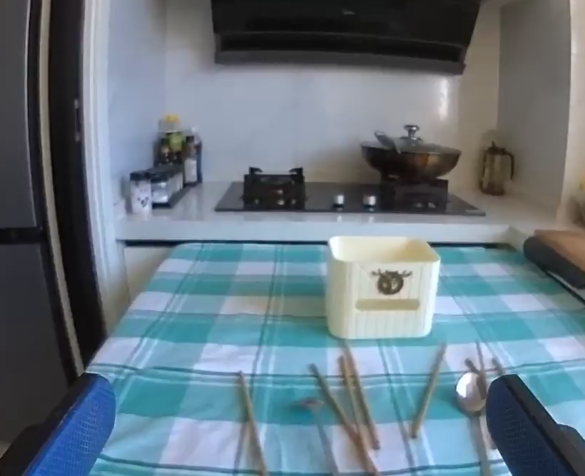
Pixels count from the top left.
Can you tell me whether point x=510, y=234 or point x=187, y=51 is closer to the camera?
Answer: Point x=510, y=234.
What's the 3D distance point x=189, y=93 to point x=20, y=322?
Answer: 38.4 inches.
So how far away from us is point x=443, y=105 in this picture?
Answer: 61.4 inches.
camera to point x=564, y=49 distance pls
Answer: 41.6 inches.
